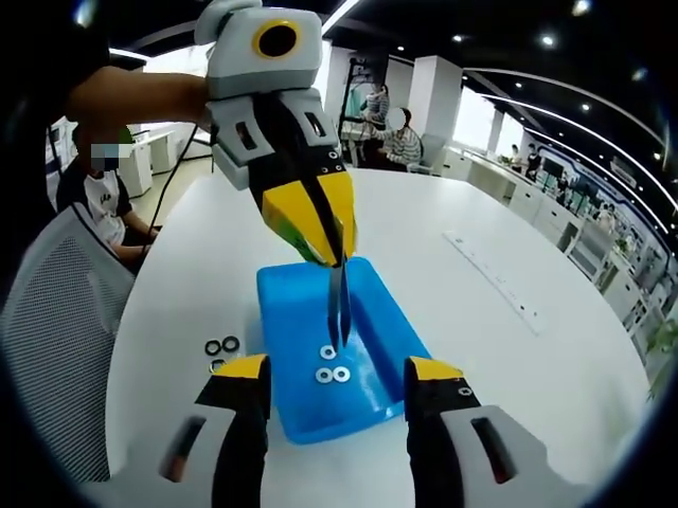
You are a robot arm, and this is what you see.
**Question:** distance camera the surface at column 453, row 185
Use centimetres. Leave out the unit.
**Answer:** 83.9

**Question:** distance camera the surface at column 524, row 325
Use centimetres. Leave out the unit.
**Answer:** 25.7

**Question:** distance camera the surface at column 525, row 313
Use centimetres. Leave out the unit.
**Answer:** 27.8

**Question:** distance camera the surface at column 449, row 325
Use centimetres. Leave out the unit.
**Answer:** 25.3

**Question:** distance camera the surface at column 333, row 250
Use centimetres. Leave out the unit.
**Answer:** 11.5

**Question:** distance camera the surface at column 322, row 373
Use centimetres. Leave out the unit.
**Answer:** 18.7

